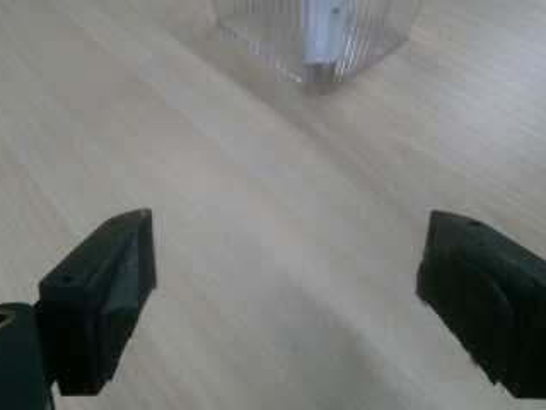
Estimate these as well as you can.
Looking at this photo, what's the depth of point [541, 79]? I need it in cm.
Roughly 21.8 centimetres
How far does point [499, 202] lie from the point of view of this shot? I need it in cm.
Roughly 17.6 centimetres
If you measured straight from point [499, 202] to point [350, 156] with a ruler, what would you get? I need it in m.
Roughly 0.071 metres
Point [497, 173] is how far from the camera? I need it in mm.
Roughly 185 millimetres
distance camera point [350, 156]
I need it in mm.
Roughly 189 millimetres
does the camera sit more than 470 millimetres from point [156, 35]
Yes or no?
No
